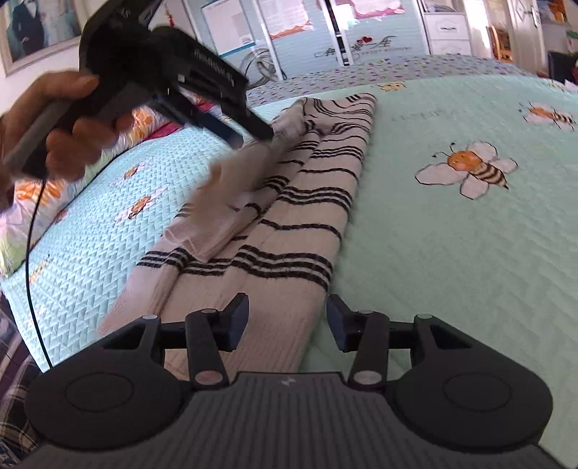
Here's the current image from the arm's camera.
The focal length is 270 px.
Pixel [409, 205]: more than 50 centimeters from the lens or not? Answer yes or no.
No.
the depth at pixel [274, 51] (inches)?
About 82 inches.
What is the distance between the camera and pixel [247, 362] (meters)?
About 0.15 meters.
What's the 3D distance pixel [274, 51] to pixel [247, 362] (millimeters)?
About 2631 millimeters.
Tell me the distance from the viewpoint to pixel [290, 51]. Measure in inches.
About 81 inches.
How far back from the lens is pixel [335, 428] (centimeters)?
About 4 centimeters.
